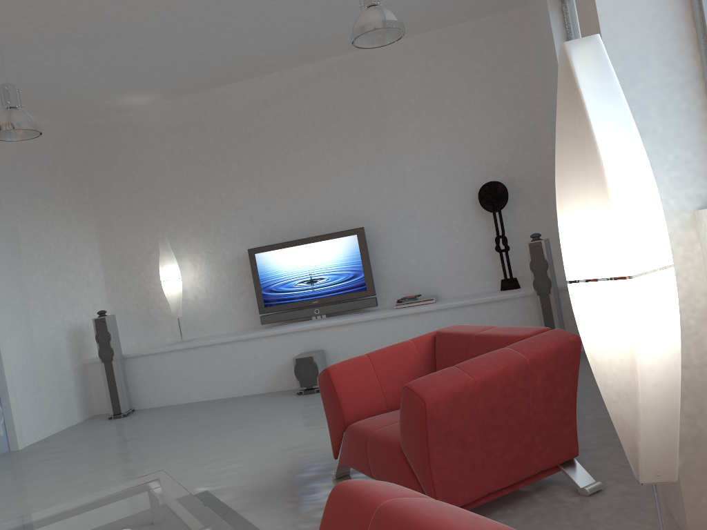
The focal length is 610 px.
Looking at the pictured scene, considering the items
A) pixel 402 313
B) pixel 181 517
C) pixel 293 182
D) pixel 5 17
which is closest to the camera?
pixel 181 517

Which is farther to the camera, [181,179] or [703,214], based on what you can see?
[181,179]

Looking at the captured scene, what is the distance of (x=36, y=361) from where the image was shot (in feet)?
20.9

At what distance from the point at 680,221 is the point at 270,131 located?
216 inches

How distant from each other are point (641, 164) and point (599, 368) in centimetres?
64

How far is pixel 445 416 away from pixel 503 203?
404 cm

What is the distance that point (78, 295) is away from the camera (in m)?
7.14

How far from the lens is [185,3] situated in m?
4.90

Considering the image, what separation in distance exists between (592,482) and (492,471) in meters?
0.52

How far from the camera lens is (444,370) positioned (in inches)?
106

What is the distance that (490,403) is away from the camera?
105 inches

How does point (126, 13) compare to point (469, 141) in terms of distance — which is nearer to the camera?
point (126, 13)

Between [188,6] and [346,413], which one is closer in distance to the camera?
[346,413]

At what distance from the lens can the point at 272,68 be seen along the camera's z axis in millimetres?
6834

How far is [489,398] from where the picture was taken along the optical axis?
265 centimetres

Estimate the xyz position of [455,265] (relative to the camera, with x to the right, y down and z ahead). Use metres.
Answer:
(1.10, 0.00, 6.63)

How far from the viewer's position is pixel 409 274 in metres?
6.75

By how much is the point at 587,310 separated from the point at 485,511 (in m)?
1.35

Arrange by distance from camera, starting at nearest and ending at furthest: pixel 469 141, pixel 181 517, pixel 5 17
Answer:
pixel 181 517
pixel 5 17
pixel 469 141

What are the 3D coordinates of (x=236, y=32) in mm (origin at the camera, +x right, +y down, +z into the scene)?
(-1080, -2150, 5650)

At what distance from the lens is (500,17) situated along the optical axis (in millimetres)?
6387

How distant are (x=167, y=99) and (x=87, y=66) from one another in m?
1.48

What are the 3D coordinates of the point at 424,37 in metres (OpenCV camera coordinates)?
(0.76, -2.45, 6.58)
